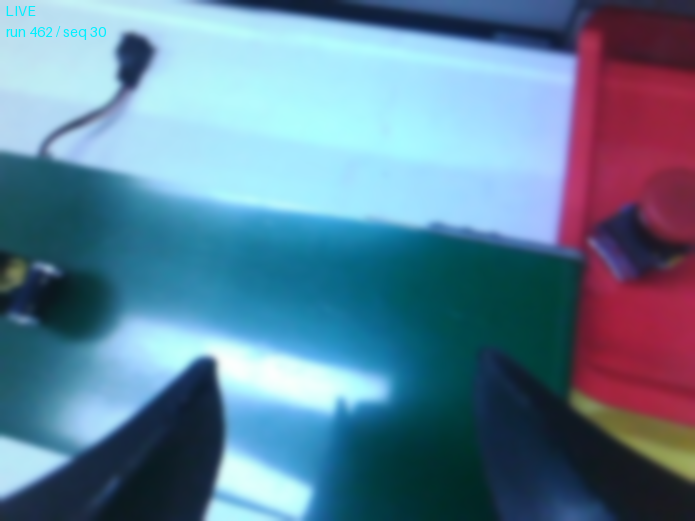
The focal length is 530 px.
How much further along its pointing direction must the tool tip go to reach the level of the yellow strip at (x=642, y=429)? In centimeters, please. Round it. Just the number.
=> 14
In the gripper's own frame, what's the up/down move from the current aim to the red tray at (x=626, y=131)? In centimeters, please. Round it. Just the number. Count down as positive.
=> -2
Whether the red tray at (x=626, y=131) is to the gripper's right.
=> Yes.
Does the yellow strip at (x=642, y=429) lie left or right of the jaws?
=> right
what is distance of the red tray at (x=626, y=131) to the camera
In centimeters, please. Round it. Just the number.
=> 35
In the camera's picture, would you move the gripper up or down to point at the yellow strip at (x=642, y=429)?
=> down
